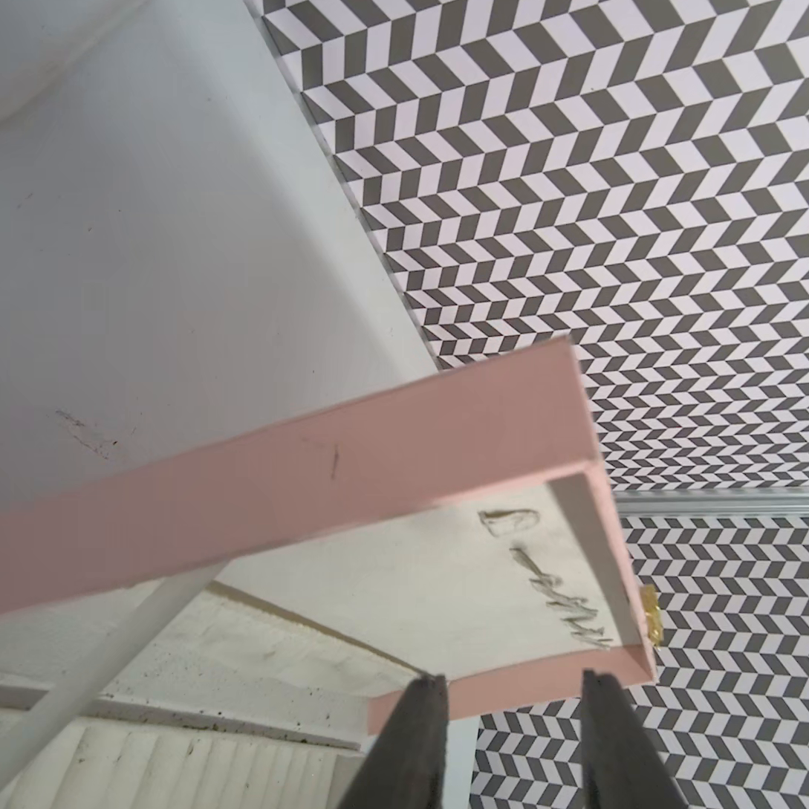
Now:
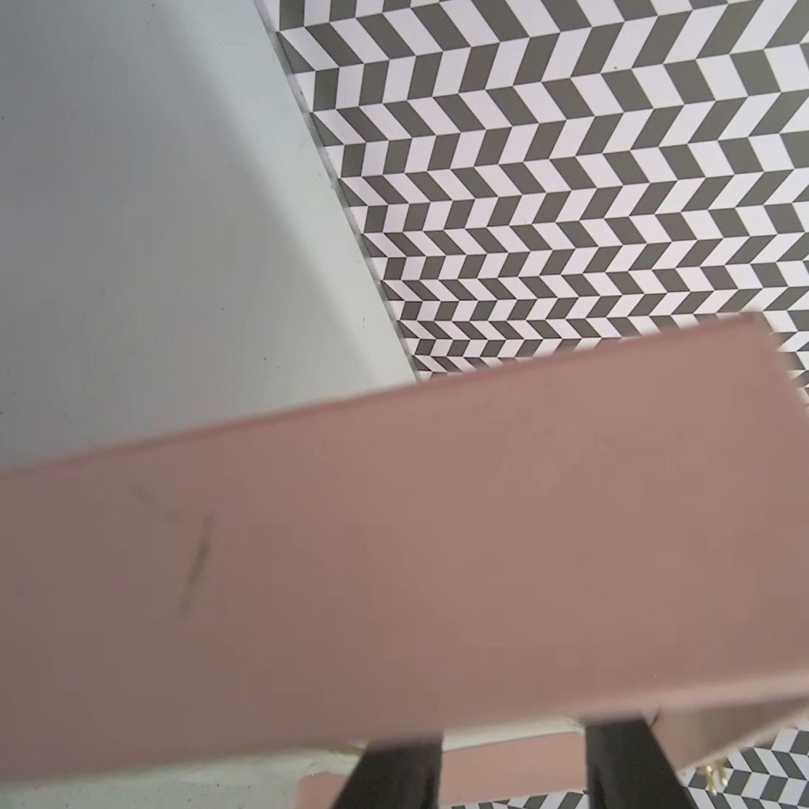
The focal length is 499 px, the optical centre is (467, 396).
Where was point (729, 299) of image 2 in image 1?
[721, 278]
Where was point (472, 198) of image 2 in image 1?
[478, 213]
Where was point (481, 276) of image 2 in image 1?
[492, 280]
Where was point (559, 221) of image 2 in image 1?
[557, 224]
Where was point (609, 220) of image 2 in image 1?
[602, 219]
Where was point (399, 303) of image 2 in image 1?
[421, 310]
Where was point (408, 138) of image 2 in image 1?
[418, 167]
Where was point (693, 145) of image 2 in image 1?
[669, 146]
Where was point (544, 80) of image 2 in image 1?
[531, 106]
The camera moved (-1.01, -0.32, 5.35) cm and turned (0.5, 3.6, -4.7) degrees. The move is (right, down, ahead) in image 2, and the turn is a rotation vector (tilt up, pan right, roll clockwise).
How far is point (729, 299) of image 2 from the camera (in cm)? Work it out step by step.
Match in image 1: (721, 278)
Lens distortion: small
With the camera's turn undone = (721, 278) rotated by (-0.5, -3.6, 4.7) degrees = (691, 305)
Shift in x = 691 - 729 = -38 px
Pixels from centre = 691 - 467 = 224 px
Depth = (focal length * move right - pixels from centre * move ahead) / shift = (499 * (-1.01) - 224 * 5.35) / (-38) = (-503.99 - 1198.4) / (-38) = -1702.39 / (-38) = 44.8 cm
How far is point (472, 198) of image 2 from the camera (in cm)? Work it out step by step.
Match in image 1: (478, 213)
Lens distortion: small, but non-square pixels can throw off triangulation
Estimated depth ≈ 40.9 cm
